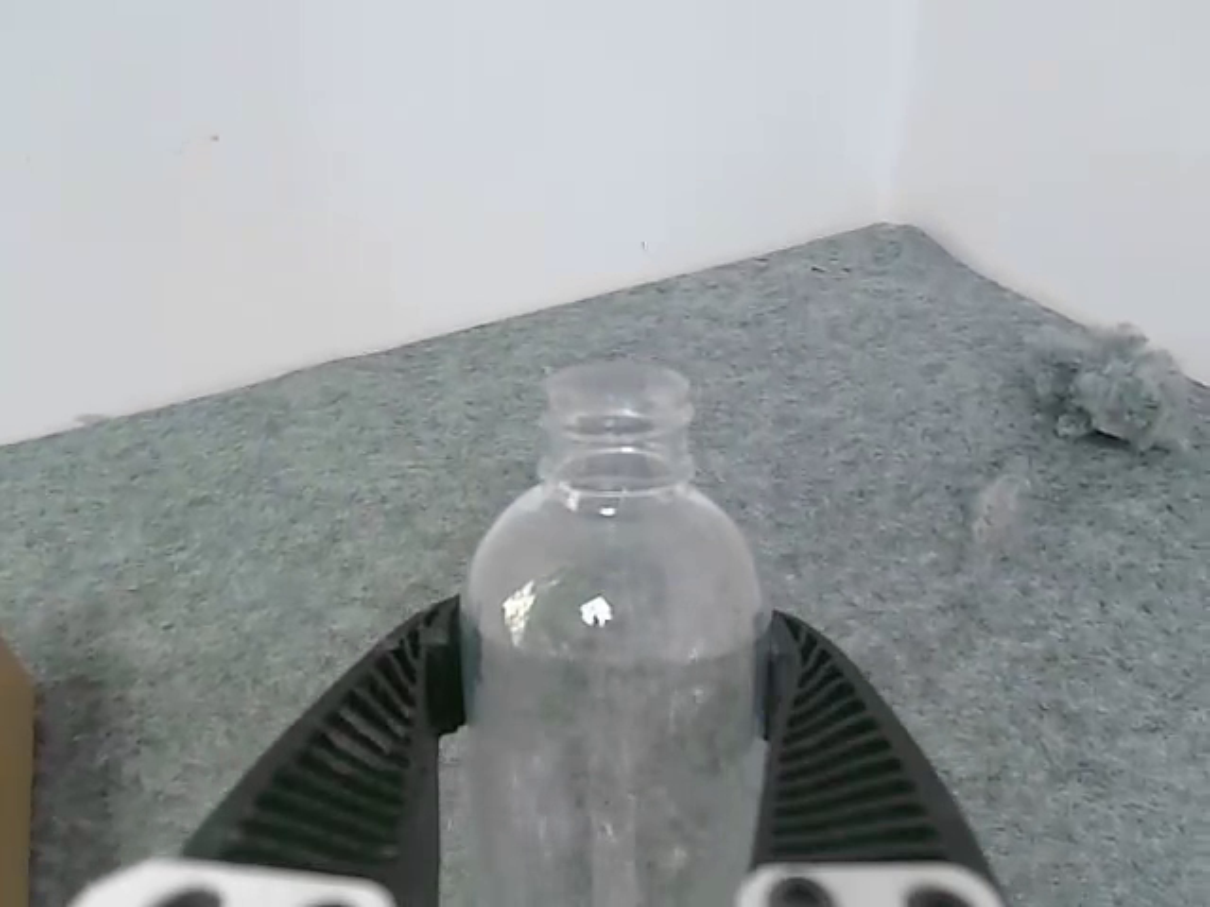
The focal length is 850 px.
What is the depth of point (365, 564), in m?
0.337
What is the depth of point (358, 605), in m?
0.321
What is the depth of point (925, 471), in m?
0.368
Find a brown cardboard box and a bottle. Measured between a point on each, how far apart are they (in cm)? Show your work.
Brown cardboard box: pixel (14, 681), depth ≈ 27.1 cm
Bottle: pixel (615, 618), depth ≈ 11.2 cm
Difference in the image plane ≈ 19.9 cm
Depth difference = 27.1 - 11.2 = 15.9 cm
Total distance = sqrt(difference in the image plane^2 + depth difference^2) = sqrt(19.9^2 + 15.9^2) = 25.5 cm
